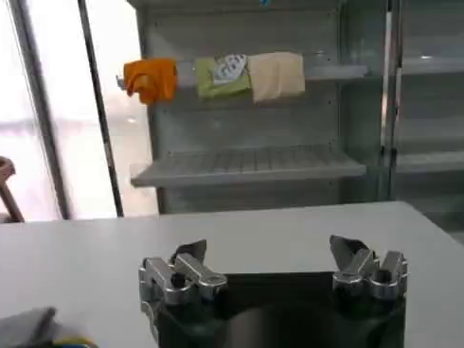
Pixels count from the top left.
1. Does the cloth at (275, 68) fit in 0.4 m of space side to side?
yes
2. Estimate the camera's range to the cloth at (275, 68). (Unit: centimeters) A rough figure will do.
roughly 110 cm
